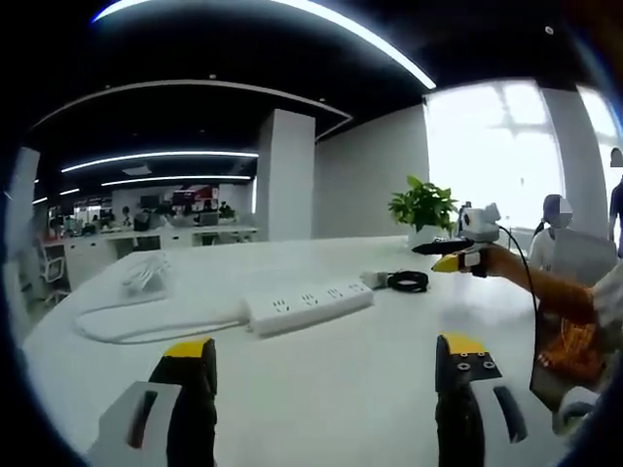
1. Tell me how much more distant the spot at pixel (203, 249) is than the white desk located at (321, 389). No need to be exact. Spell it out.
Six hundred ninety millimetres
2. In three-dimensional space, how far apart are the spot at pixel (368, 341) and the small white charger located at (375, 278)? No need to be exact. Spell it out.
One hundred ninety-seven millimetres
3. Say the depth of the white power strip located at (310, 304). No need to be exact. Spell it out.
Two hundred seventy-nine millimetres
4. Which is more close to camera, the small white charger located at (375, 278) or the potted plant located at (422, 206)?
The small white charger
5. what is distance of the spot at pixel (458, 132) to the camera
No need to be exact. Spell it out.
One thousand seven hundred fifty-five millimetres
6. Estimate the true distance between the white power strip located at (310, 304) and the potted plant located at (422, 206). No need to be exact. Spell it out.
Eight hundred ten millimetres
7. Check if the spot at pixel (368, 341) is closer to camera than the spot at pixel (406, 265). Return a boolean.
True
